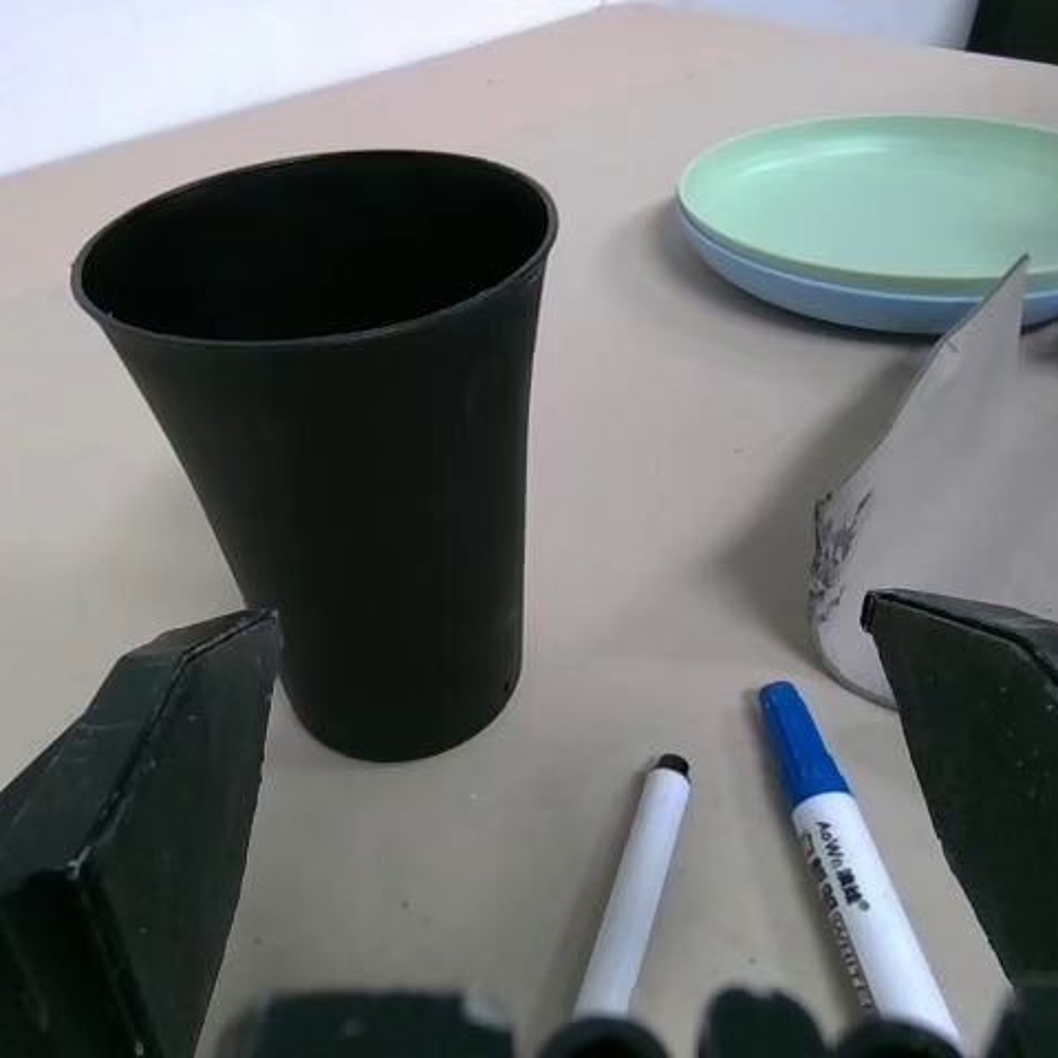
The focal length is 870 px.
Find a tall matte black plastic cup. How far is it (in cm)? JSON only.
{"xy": [307, 419], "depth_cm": 13.4}
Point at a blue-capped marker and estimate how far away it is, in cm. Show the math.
Position in the image: (880, 953)
Endpoints: (818, 886), (879, 859)
Apparent size = sqrt((879 - 818)^2 + (886 - 859)^2) = 67 px
True size: about 1.2 cm
Distance = focal length * true size / apparent size = 870 * 1.2 / 67 = 15.6 cm
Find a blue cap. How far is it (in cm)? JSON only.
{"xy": [807, 765], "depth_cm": 18.1}
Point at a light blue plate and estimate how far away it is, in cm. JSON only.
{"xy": [856, 307], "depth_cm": 31.3}
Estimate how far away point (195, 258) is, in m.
0.173
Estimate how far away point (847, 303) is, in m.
0.313
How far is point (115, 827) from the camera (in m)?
0.061
